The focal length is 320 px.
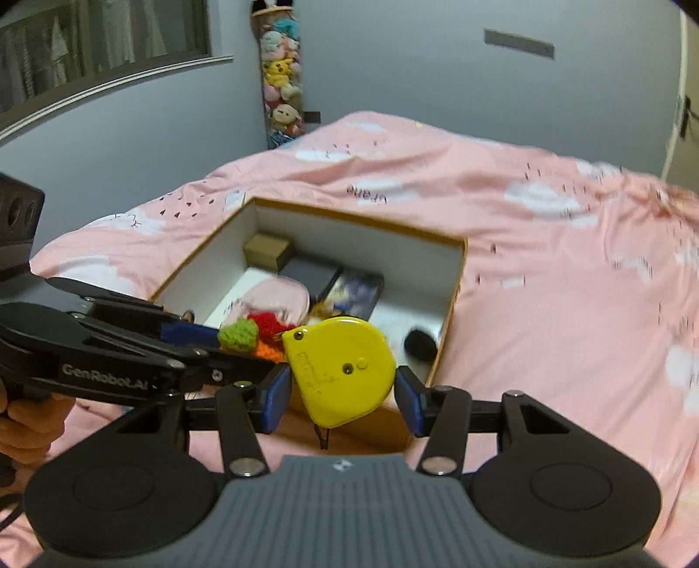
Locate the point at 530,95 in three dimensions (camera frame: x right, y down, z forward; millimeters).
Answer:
(1058, -1131, 1371)

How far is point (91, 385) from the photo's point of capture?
0.084 metres

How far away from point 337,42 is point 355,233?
1926 millimetres

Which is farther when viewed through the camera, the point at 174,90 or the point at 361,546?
the point at 174,90

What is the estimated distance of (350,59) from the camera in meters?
1.660

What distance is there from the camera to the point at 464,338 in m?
0.337

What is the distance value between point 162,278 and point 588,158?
2112 millimetres

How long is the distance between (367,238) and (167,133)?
153.1 cm

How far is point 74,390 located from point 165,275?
1.076 ft

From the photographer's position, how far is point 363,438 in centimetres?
30.2

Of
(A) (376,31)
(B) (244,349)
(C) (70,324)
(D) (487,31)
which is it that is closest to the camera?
(C) (70,324)

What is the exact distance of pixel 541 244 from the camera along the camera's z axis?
50.6 centimetres

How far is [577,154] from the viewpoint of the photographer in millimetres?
1423

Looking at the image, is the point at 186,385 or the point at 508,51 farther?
the point at 508,51

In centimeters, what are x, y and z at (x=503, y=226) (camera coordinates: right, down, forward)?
(28.6, -12.4, 52.8)

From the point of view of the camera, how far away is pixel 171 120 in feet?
4.416

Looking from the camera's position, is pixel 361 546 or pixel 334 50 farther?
pixel 334 50

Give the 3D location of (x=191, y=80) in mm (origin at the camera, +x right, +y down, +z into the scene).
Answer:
(-818, -1158, 1337)

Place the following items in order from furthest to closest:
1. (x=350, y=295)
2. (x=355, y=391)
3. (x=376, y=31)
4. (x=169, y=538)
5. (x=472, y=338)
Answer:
(x=376, y=31) > (x=350, y=295) > (x=472, y=338) > (x=355, y=391) > (x=169, y=538)

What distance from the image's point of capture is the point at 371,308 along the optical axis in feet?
1.366

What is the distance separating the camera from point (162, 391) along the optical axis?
0.348 ft

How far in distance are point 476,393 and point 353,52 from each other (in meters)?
2.096

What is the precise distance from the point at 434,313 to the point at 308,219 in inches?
8.00
